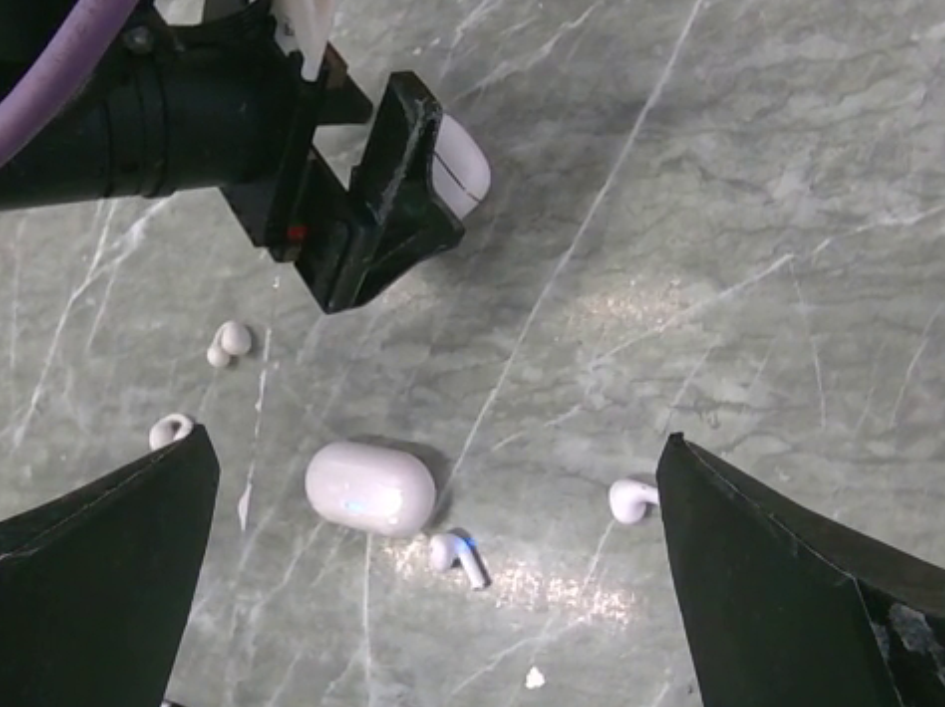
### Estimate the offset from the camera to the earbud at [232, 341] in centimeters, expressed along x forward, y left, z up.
[41.8, 12.2, 0.9]

